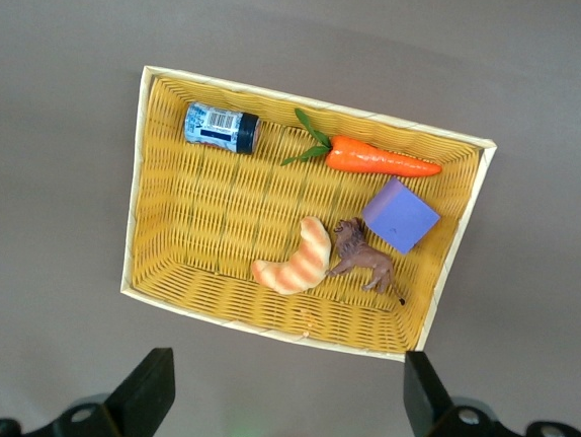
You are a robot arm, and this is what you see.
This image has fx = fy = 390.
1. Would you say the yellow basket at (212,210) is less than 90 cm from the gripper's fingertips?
Yes.
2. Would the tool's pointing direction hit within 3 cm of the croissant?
No.
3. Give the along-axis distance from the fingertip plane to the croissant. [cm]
33.2
